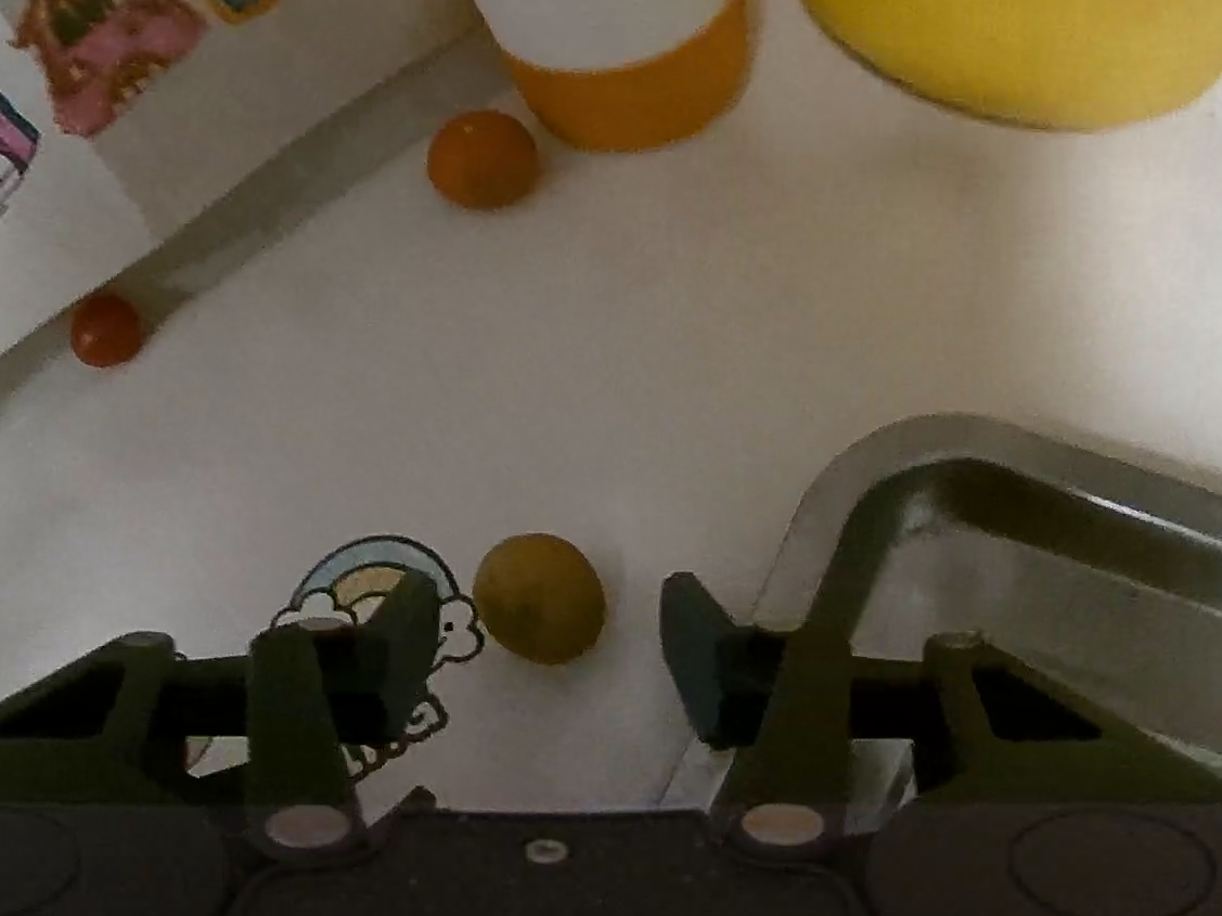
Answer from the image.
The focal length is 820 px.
> Which side of the image, right or left, is nearer to the yellow bowl at (1016, 15)?
Right
> With columns numbered from the right edge, is the column shift that would bring the yellow bowl at (1016, 15) to the centre negative or positive?
Positive
